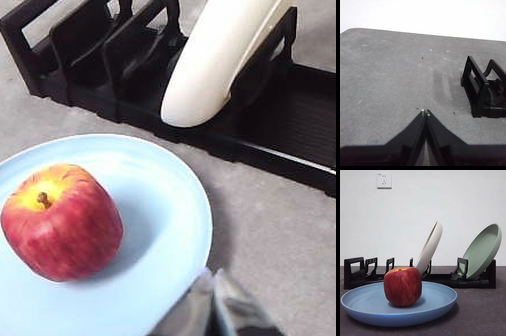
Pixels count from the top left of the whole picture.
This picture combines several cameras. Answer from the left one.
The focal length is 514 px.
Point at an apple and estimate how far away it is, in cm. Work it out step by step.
Position in the image: (62, 222)
Edges: (25, 181), (102, 268)
Size in the image = √((102 - 25)² + (268 - 181)²) = 116 px
Physical size ≈ 7.4 cm
Distance from the camera = focal length · physical size / size in the image = 514 · 7.4 / 116 = 32.8 cm
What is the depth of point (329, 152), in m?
0.40
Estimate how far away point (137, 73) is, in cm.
47.2
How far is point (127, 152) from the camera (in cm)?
41.0
